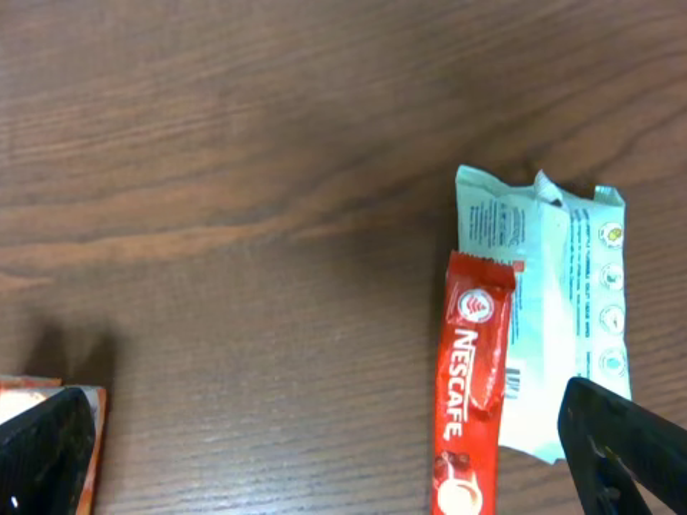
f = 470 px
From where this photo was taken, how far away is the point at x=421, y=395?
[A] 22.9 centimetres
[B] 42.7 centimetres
A
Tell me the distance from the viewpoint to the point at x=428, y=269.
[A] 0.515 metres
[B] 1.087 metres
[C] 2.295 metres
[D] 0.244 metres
D
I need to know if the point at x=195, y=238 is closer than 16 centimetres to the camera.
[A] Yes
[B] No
B
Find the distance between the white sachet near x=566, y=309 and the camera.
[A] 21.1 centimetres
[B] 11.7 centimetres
A
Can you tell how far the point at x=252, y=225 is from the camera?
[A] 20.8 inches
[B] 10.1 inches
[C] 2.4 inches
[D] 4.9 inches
B
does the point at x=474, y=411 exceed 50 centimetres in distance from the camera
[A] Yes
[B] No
B
